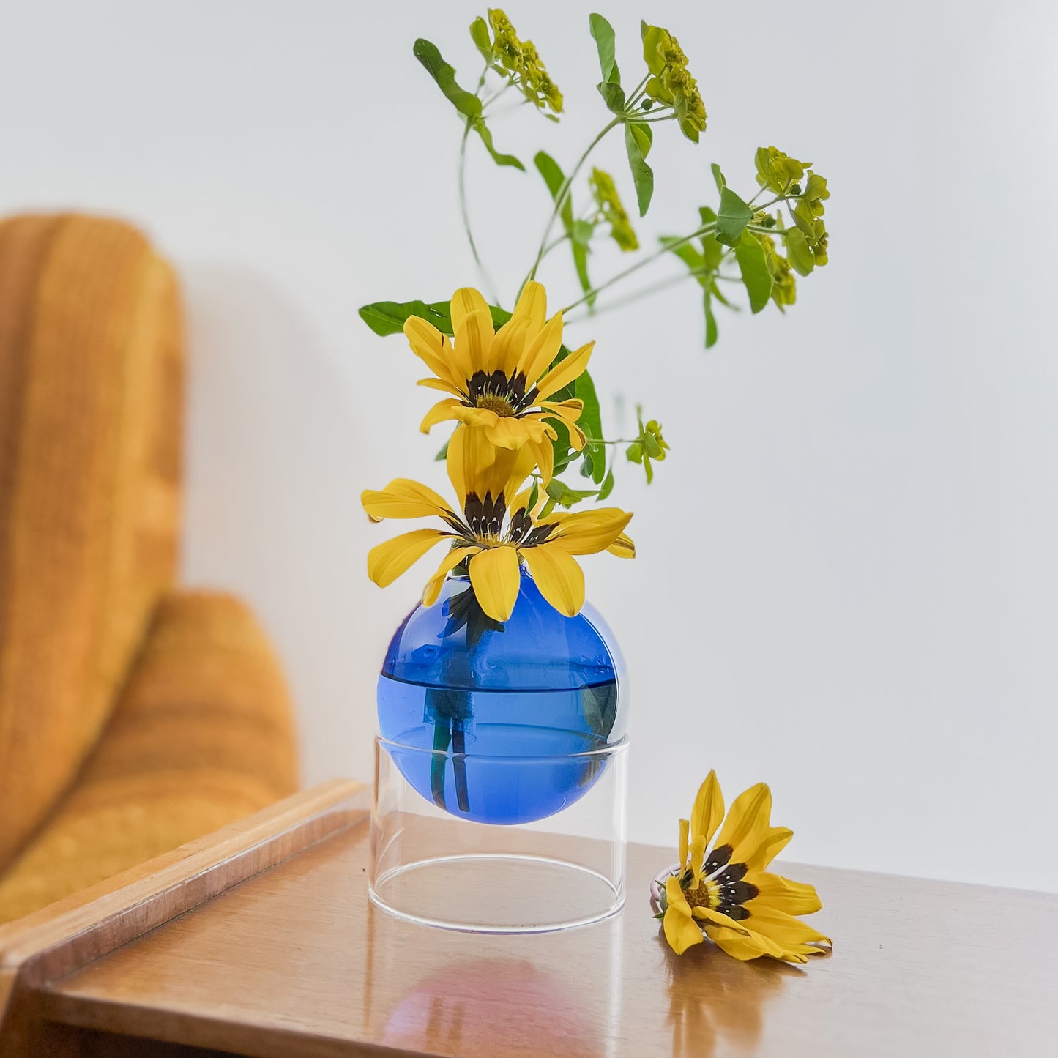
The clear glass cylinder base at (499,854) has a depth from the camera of 52.9 centimetres.
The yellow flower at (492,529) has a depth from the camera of 48.9 centimetres.
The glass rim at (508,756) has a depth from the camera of 47.6 centimetres.
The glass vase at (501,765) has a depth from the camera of 47.6 centimetres.
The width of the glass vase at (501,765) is 7.8 centimetres.
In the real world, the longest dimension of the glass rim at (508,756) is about 7.8 centimetres.
